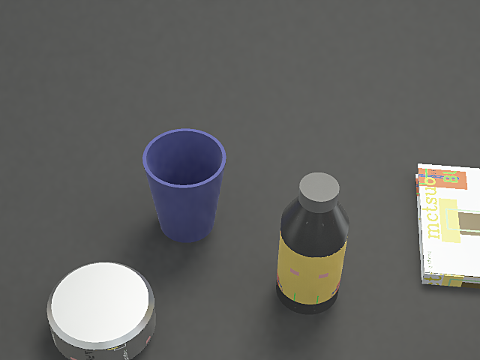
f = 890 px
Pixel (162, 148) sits 77.1 cm from the camera.
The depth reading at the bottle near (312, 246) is 67.6 cm.
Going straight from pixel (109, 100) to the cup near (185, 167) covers 16.9 cm.
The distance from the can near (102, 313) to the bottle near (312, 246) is 17.3 cm.
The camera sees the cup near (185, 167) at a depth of 79.5 cm.
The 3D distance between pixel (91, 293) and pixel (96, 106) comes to 26.6 cm.
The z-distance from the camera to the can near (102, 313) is 69.6 cm.
